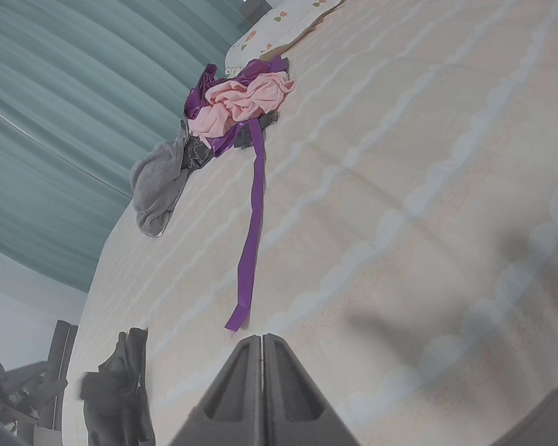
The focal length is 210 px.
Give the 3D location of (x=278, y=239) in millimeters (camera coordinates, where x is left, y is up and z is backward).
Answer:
(1, -15, -196)

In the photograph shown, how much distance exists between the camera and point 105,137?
4.024 feet

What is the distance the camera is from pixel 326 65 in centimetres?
31.2

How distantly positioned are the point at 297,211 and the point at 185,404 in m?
0.222

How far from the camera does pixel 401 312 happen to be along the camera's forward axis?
0.105 meters

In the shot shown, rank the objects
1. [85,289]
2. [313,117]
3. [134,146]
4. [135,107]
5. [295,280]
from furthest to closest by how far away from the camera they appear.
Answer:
[85,289] → [134,146] → [135,107] → [313,117] → [295,280]

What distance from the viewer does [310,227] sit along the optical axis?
178 mm

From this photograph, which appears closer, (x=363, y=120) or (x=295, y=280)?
(x=295, y=280)

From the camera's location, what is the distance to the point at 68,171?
122.3 cm

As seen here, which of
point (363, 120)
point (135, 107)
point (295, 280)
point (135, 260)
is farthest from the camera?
point (135, 107)

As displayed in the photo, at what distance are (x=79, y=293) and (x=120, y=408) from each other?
2.838 m

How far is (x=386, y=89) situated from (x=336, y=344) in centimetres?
24.2

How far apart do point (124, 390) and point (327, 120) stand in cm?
45.5

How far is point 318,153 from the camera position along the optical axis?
218 mm

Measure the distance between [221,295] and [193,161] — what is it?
0.376 meters

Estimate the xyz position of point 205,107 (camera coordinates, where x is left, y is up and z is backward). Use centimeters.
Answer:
(14.4, 23.6, -38.8)

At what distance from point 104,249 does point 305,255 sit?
1.682m

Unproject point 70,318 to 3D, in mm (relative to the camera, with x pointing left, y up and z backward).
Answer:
(2319, -1074, -1600)

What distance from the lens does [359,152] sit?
18.3 centimetres

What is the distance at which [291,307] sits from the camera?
152 millimetres

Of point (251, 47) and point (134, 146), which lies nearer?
point (251, 47)

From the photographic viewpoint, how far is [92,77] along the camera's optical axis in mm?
941
